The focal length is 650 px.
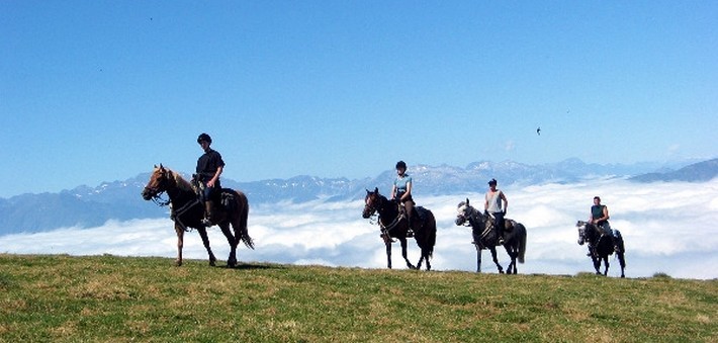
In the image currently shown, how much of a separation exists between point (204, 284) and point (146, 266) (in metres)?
4.61

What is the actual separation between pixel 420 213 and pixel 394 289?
891 cm

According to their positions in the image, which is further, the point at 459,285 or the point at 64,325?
the point at 459,285

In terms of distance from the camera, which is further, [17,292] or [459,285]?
[459,285]

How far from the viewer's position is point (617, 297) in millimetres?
23141

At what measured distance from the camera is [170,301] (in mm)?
18219

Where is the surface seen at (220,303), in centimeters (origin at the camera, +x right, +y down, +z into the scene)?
(-387, 368, 1817)

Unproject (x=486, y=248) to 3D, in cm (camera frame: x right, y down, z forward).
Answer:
(620, 372, 3141)

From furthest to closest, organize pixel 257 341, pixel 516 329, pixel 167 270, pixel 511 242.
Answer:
pixel 511 242 > pixel 167 270 > pixel 516 329 > pixel 257 341

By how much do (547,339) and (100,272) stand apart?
14433 millimetres

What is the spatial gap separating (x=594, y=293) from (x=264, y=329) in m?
13.6

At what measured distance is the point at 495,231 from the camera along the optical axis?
3117cm

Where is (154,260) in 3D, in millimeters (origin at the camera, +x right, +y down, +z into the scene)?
(-8541, 3712, 27047)

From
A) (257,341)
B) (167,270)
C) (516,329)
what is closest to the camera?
(257,341)

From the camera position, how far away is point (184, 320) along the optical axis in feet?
54.0

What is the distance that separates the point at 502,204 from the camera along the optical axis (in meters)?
31.1

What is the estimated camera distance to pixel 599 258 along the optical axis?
34188 mm

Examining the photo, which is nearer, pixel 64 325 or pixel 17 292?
pixel 64 325

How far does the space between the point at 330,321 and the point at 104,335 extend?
5.48m

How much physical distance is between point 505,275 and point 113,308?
640 inches

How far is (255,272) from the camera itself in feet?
76.9

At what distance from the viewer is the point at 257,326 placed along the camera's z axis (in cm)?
1588

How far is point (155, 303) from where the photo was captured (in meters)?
18.0
